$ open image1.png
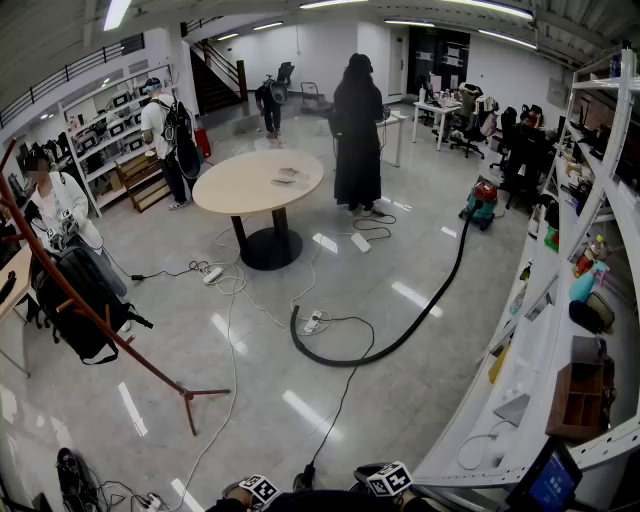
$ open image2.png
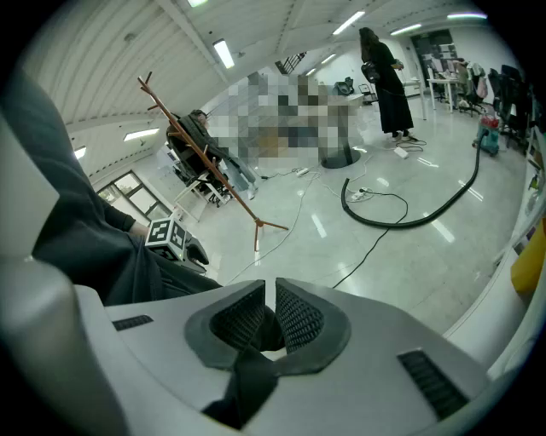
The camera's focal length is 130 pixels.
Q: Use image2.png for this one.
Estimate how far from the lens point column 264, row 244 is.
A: about 1331 mm
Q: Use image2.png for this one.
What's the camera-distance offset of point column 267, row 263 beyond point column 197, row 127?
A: about 349 mm
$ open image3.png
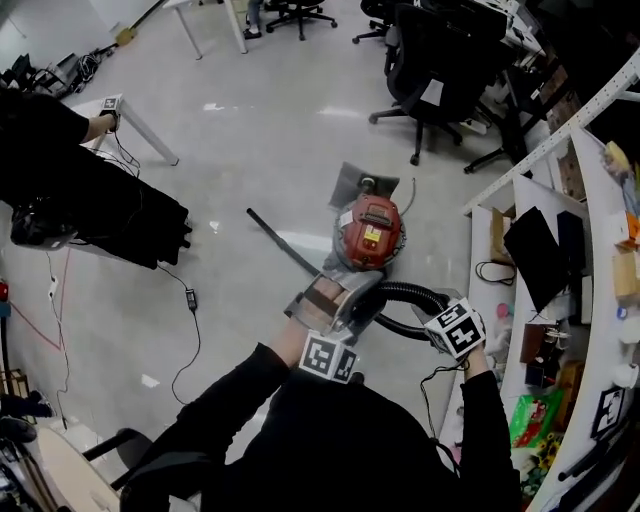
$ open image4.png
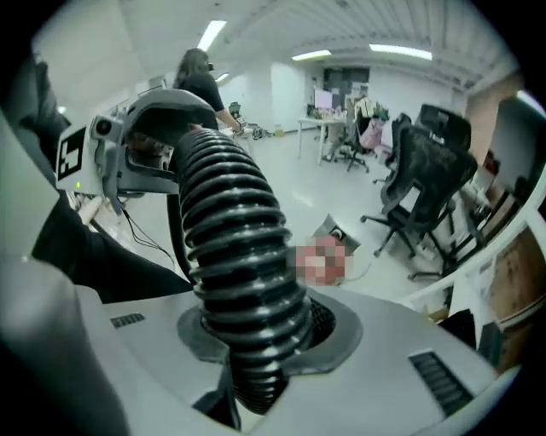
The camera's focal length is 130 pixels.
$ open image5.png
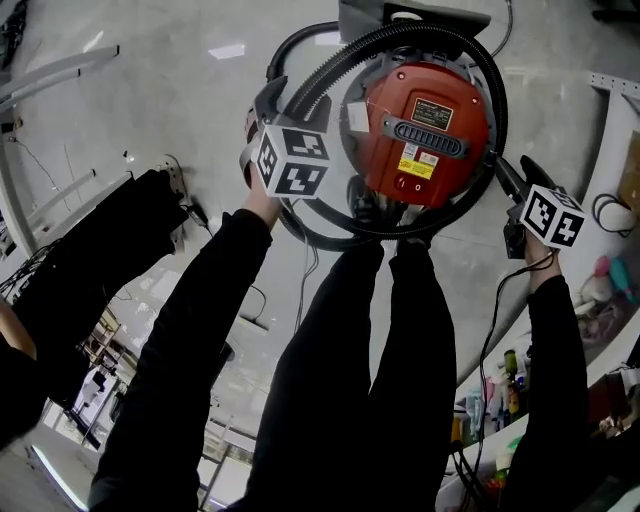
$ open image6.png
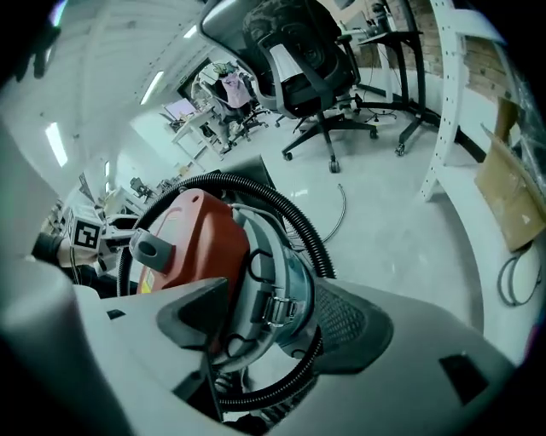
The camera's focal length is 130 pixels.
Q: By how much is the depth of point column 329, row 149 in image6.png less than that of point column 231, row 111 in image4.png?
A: 3646 mm
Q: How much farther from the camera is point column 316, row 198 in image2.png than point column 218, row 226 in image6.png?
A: 1247 mm
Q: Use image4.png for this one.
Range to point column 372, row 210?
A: about 1291 mm
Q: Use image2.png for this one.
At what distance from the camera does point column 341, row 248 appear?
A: about 879 mm
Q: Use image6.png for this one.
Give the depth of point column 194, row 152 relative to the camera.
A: about 3833 mm
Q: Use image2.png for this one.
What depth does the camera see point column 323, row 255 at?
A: about 925 mm
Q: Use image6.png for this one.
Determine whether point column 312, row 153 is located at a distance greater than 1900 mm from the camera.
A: no
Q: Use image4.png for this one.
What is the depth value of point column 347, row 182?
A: about 1722 mm
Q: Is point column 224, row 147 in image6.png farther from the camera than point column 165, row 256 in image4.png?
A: yes
